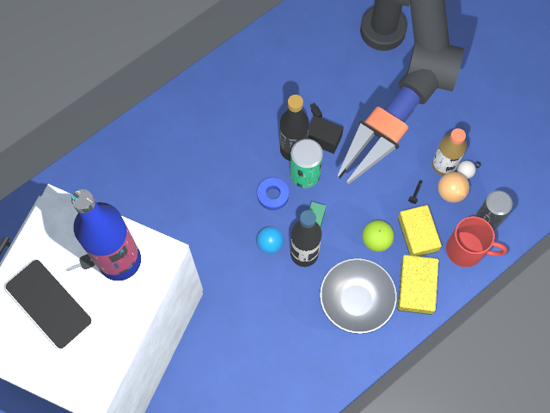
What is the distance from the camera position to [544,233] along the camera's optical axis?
1.82 meters

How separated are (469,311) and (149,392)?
1242 mm

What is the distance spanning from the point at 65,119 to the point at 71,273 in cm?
142.8

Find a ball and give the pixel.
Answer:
[454,187]

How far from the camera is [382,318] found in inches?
67.88

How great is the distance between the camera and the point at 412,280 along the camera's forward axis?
5.723ft

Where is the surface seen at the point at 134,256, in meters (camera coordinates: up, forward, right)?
(-0.084, 1.415, -0.235)

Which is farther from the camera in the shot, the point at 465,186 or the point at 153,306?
the point at 465,186

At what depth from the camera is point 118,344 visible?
1423 millimetres

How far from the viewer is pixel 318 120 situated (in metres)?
1.86

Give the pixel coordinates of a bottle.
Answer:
[105,237]

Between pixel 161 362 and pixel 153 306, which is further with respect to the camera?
pixel 161 362

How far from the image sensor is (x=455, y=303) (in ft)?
5.79

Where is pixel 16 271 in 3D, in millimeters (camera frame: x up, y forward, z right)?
(-112, 1467, -448)

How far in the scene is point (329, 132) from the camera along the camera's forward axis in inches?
72.68

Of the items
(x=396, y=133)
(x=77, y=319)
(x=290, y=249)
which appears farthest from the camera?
(x=290, y=249)

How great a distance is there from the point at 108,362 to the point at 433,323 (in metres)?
0.69

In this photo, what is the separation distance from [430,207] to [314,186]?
0.840 ft

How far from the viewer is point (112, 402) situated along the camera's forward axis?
1.40 meters
